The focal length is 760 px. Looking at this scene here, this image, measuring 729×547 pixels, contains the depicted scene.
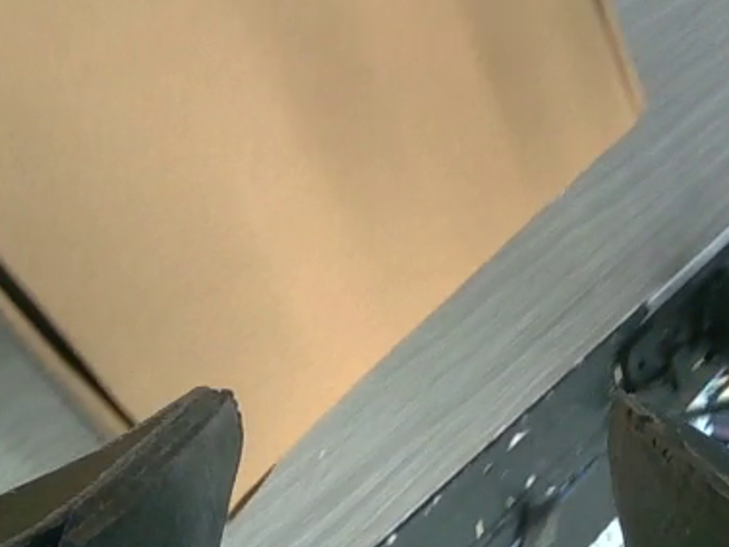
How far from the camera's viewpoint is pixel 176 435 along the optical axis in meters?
0.12

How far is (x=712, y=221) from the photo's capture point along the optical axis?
1.638 ft

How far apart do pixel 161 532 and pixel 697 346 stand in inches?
17.54

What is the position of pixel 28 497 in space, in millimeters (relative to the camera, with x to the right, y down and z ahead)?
(-40, 27, 94)

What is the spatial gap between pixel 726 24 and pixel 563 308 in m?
0.24

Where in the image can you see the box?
[246,136]

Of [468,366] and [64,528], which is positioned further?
[468,366]

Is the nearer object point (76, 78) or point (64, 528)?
point (64, 528)

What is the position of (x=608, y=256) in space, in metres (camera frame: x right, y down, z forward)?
(0.144, -0.010, 0.439)

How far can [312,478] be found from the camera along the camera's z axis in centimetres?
33.3

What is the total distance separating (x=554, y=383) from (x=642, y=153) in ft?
0.50

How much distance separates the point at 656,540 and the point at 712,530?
0.02 meters

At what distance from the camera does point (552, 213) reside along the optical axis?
1.347ft

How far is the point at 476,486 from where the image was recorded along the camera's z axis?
15.32 inches

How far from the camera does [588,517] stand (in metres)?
0.44

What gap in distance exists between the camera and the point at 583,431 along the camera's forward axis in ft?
1.42

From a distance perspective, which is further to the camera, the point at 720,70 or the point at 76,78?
the point at 720,70

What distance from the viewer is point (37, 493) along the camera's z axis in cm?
9.4
